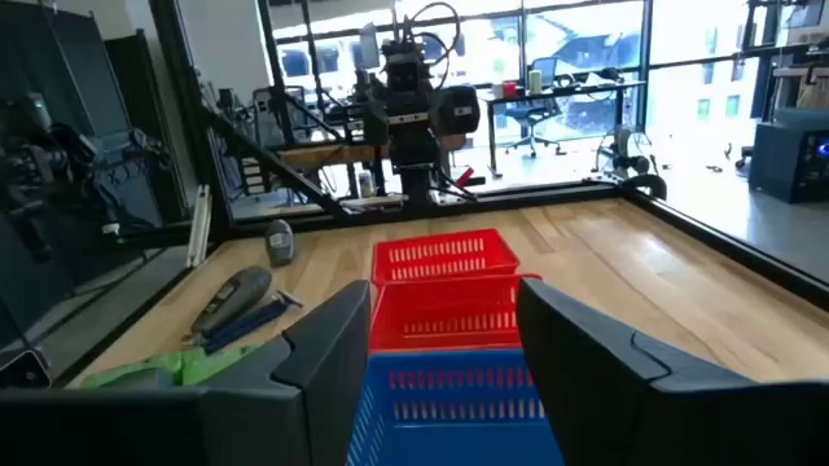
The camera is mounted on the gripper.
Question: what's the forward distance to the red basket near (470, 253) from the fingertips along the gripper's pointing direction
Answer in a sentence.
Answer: The forward offset of the red basket near (470, 253) from the gripper's fingertips along the gripper's pointing direction is 387 mm.

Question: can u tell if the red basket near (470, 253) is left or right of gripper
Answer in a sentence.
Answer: To bring the tool in line with the red basket near (470, 253), nudge it right.

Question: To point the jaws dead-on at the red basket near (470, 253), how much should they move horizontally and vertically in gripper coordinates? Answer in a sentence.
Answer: To line the gripper up with the red basket near (470, 253) in its own frame, it should move 63 mm right and 154 mm down.

